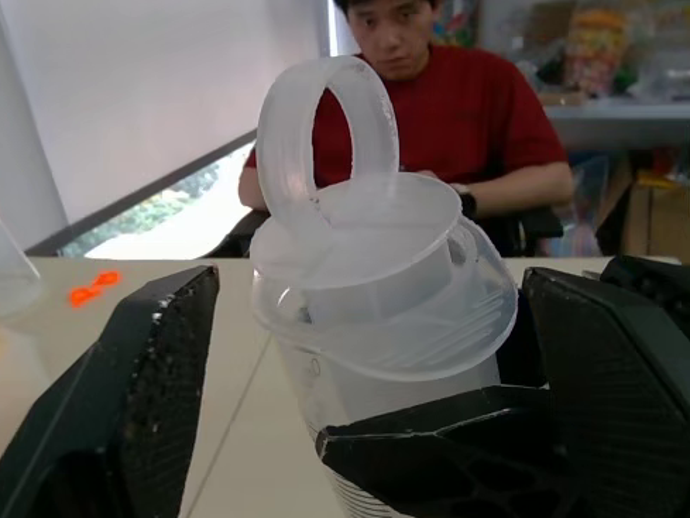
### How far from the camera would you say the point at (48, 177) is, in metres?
0.867 metres

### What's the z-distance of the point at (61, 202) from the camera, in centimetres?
89.5 centimetres

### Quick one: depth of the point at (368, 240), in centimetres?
10.4 centimetres

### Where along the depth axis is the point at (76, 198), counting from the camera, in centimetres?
93.2 centimetres

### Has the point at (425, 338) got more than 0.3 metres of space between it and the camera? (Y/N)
N

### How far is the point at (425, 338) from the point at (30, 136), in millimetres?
908 millimetres

